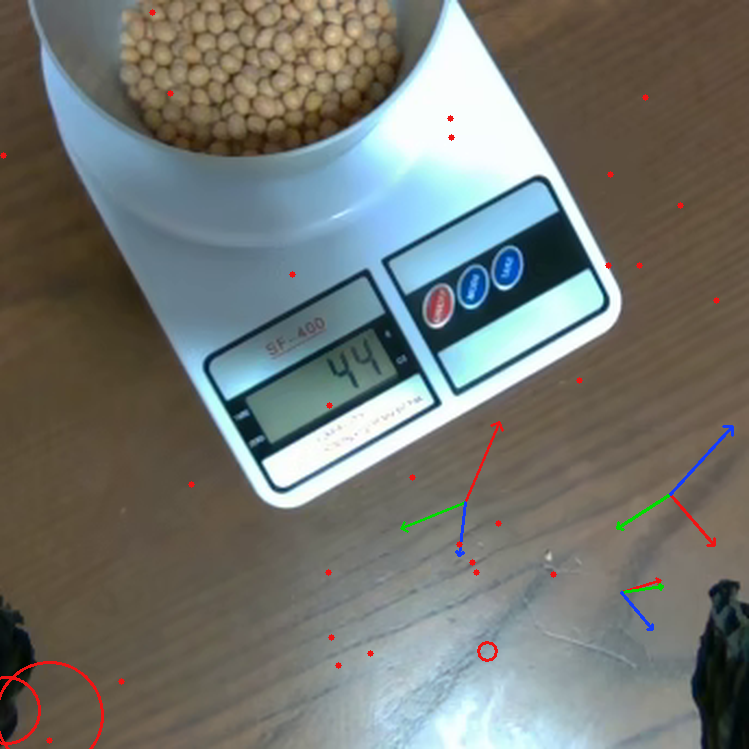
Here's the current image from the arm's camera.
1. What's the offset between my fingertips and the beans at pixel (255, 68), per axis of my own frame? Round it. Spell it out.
left: three centimetres, up: seven centimetres, forward: seventeen centimetres
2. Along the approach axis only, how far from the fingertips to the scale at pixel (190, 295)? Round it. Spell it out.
seventeen centimetres
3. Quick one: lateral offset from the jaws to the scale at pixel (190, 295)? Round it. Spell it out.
left: six centimetres
